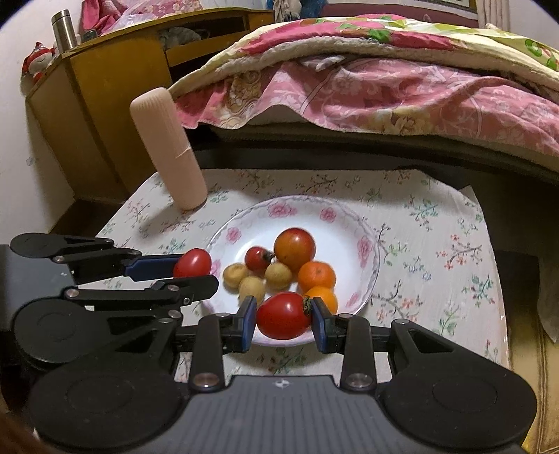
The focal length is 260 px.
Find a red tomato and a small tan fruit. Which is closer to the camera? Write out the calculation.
Red tomato: at (282, 317), depth ~ 13.2 cm
Small tan fruit: at (236, 271), depth ~ 26.3 cm
Comparison: 13.2 < 26.3
Closer: red tomato
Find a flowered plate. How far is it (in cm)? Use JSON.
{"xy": [346, 243], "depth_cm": 28.1}
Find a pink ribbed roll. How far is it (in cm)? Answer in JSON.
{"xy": [152, 111], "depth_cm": 26.7}
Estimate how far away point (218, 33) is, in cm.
89.9
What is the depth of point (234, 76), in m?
0.340
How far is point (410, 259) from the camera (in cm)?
26.6
